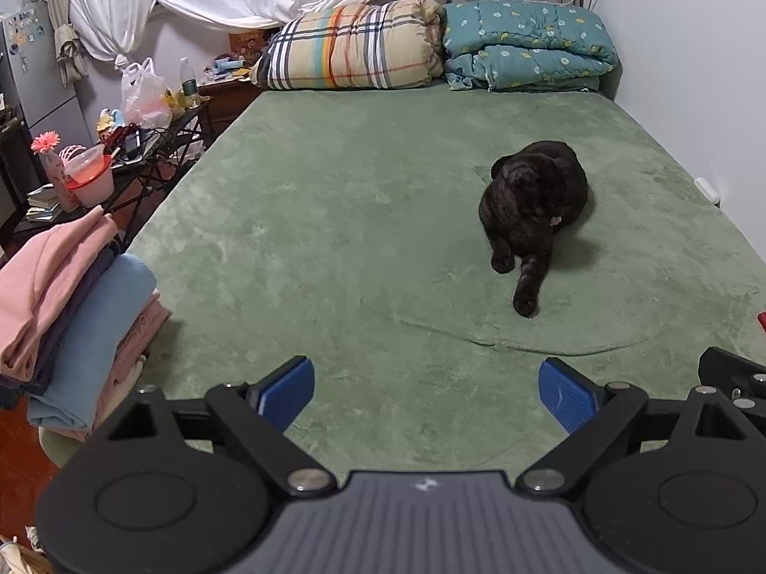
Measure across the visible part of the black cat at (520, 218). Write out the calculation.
Physical size: about 14.3 cm
Edges: (480, 200), (555, 234)
Apparent size = sqrt((555 - 480)^2 + (234 - 200)^2) = 82 px
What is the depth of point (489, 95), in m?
1.326
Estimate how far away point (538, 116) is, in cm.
119.4
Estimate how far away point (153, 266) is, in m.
0.670
